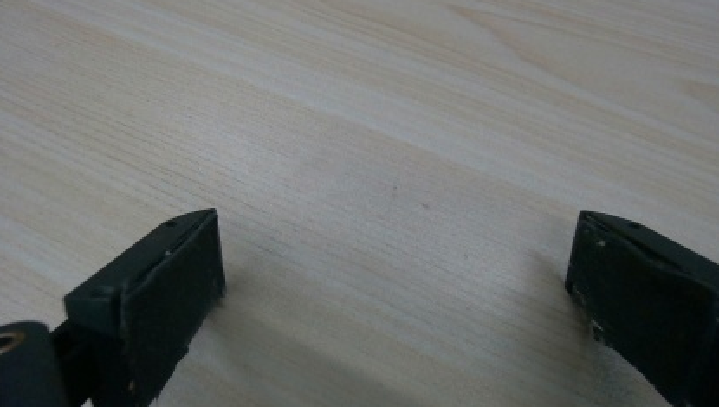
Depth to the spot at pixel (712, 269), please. 6.1 centimetres
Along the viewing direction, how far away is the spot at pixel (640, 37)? 14.6 centimetres
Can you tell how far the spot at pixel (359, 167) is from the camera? 11.9 centimetres
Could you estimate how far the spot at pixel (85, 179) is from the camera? 11.8 centimetres
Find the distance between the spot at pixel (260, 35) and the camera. 14.7 centimetres
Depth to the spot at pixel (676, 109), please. 12.9 centimetres
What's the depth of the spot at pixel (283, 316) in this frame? 9.9 centimetres
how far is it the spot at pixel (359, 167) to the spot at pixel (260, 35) 7.2 centimetres
